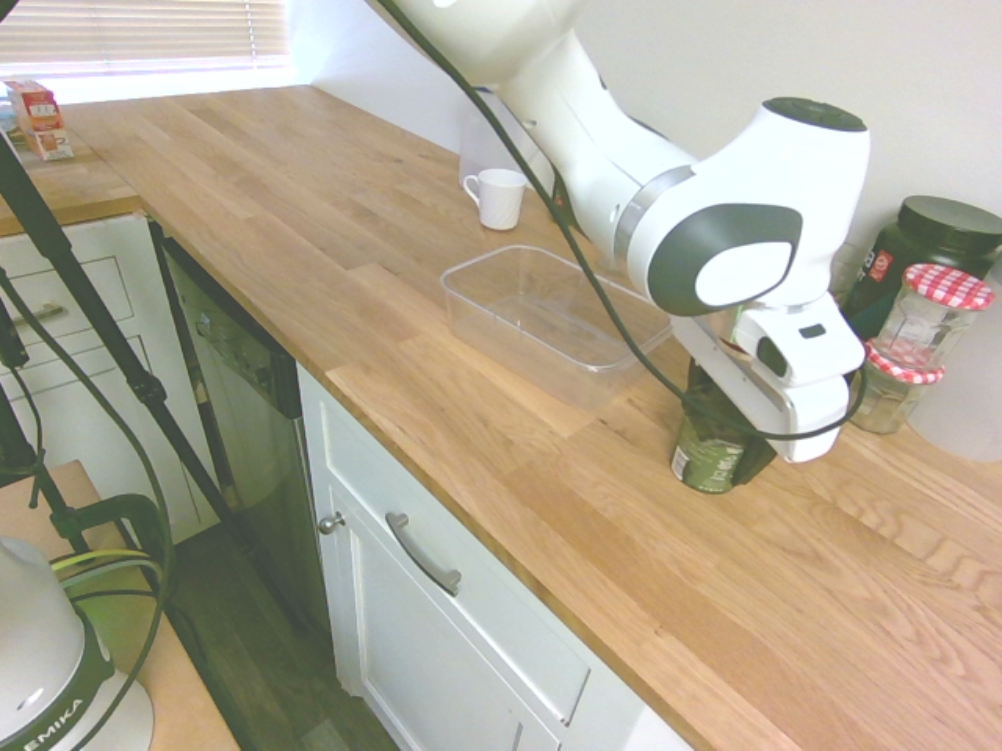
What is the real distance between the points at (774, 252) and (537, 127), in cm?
17.7
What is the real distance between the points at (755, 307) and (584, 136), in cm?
17.9
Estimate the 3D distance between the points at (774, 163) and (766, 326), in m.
0.125
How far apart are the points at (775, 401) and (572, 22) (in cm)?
33.7
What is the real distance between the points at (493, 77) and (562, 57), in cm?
11.5
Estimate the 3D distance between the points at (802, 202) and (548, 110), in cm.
17.6
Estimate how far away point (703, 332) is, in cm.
57.1
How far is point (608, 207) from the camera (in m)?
0.434
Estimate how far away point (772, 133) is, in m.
0.386
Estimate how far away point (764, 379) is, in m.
0.502
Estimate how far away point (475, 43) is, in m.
0.266
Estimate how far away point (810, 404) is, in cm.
45.4
